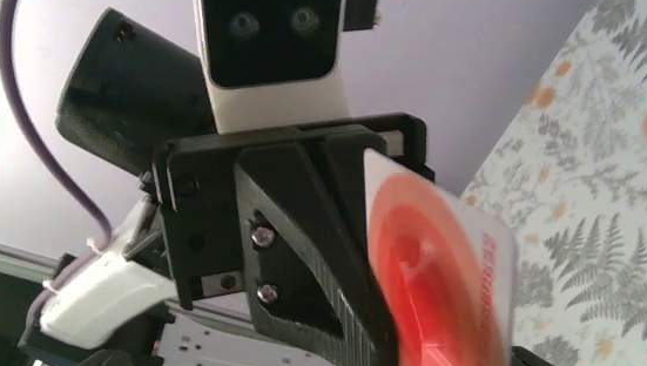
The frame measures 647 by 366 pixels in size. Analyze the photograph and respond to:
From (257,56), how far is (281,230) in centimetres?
5.7

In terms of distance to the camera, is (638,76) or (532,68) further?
(532,68)

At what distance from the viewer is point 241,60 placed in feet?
0.526

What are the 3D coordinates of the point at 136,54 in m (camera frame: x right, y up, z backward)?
(-0.082, 0.056, -0.218)

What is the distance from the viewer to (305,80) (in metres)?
0.171

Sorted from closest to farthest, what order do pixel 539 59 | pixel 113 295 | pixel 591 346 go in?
pixel 113 295
pixel 591 346
pixel 539 59

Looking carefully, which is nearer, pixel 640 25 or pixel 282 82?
pixel 282 82

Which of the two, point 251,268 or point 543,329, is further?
point 543,329

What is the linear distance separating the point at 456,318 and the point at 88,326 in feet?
1.315

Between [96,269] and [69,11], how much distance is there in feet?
1.364

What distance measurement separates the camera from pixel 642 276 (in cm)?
42.9

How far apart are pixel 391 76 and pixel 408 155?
0.513m

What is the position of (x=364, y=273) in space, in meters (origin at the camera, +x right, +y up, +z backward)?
(0.010, -0.022, -0.121)

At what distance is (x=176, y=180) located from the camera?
162 mm

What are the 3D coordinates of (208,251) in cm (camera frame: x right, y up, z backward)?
(-4.1, -2.5, -17.8)

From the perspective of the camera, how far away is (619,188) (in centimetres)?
48.2

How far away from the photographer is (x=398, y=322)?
107 millimetres

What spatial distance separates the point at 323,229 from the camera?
132 millimetres

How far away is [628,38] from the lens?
21.07 inches

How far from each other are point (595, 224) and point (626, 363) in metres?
0.133

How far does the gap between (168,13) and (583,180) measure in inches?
20.33

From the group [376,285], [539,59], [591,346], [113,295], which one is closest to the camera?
[376,285]

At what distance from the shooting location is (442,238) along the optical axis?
8.5 cm
